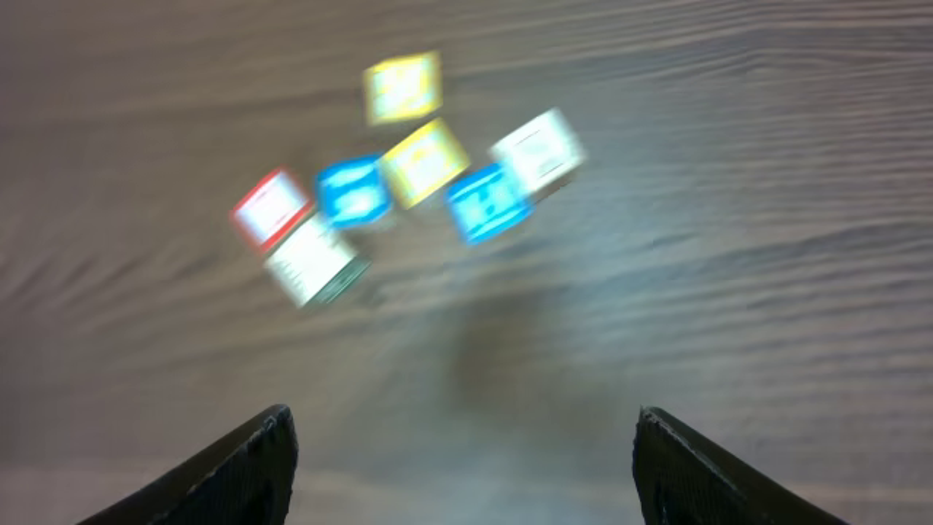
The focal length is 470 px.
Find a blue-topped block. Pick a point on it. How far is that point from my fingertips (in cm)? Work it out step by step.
Where the fingertips would meet: at (461, 434), depth ≈ 9.5 cm
Blue-topped block: at (490, 204), depth ≈ 21.6 cm
Forward = object depth - fingertip depth = 21.6 - 9.5 = 12.1 cm
Right of the fingertips ≈ 1.3 cm
Down from the fingertips ≈ -6.0 cm
Straight-line distance = √(forward² + right² + down²) = √(12.1² + 1.3² + (-6.0)²) = 13.6 cm
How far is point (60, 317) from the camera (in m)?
0.283
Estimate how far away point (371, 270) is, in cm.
25.5
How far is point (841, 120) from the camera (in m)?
0.224
